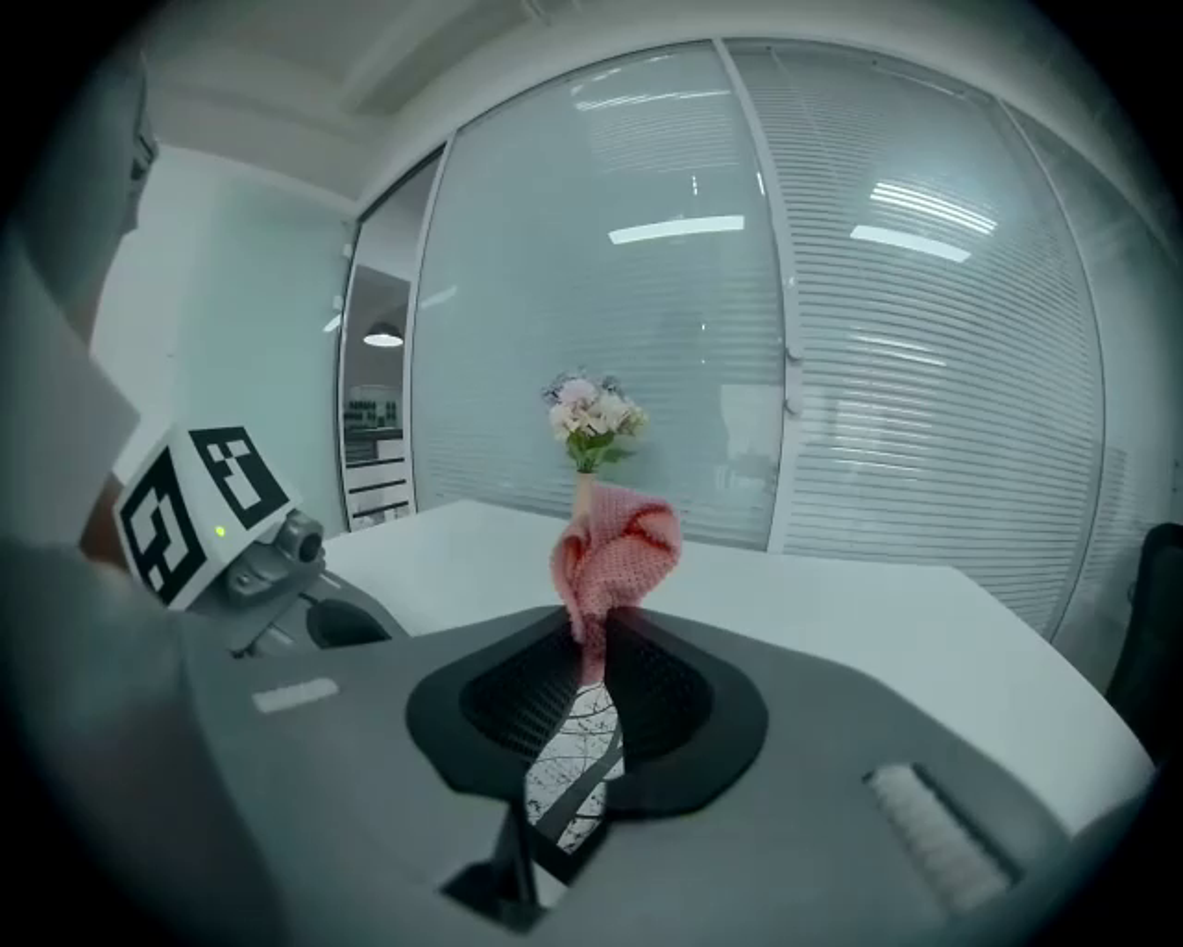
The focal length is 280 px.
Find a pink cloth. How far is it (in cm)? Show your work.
Position in the image: (614, 553)
Edge pixels: (555, 547), (638, 601)
Span in pixels = sqrt((638 - 555)^2 + (601 - 547)^2) = 99 px
Physical span ≈ 4.1 cm
Depth = focal length * physical span / span in pixels = 280 * 4.1 / 99 = 11.6 cm
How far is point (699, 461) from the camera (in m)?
0.520
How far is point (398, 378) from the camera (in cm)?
251.3
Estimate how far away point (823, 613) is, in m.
0.278
